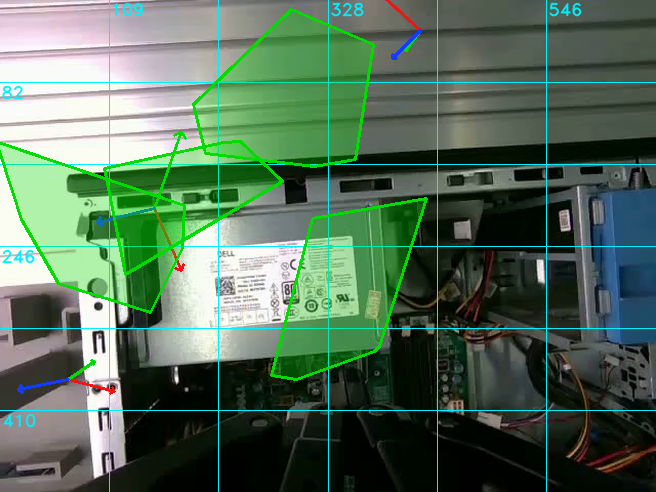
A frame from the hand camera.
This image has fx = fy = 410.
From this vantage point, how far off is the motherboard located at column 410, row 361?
35.8 centimetres
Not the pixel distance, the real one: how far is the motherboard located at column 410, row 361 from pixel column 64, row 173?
35.5 centimetres
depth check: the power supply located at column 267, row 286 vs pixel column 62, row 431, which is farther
pixel column 62, row 431
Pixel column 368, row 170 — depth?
20.6 centimetres
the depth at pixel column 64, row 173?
36.5 centimetres
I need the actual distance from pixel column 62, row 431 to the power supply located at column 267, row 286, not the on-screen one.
28.8 centimetres
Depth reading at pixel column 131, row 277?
20.1 centimetres
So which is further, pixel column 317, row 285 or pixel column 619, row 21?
pixel column 619, row 21
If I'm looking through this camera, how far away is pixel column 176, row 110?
36.8 centimetres
